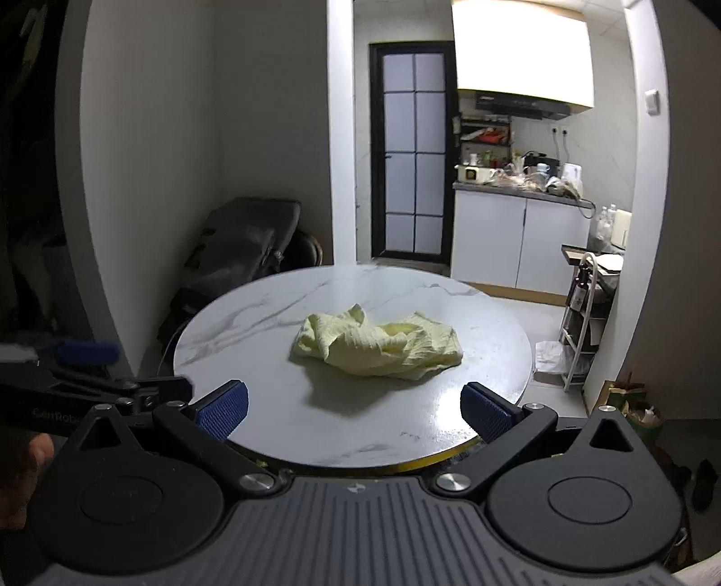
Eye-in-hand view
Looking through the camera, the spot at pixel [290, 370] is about 431 millimetres away.
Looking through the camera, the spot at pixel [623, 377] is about 930 millimetres away.
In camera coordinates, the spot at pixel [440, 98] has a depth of 2323 millimetres.
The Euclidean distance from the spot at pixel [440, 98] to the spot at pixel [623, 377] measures 2437 millimetres.
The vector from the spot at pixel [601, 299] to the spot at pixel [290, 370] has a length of 1359 millimetres.
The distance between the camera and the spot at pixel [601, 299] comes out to 1164 millimetres.
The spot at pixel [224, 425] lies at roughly 105 millimetres from the camera.
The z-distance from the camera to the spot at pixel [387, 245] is 2960 millimetres.
